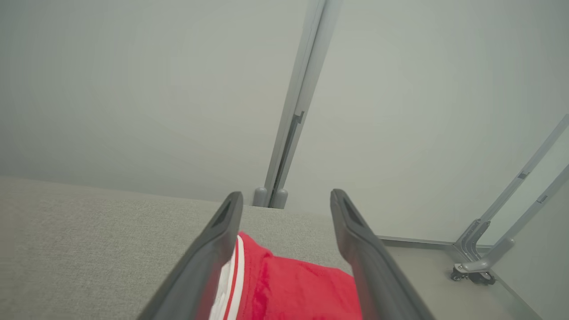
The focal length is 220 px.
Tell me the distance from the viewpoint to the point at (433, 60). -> Roughly 56.6 cm.
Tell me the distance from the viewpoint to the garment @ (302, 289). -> Roughly 23.3 cm.
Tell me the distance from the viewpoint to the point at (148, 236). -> Roughly 28.8 cm.
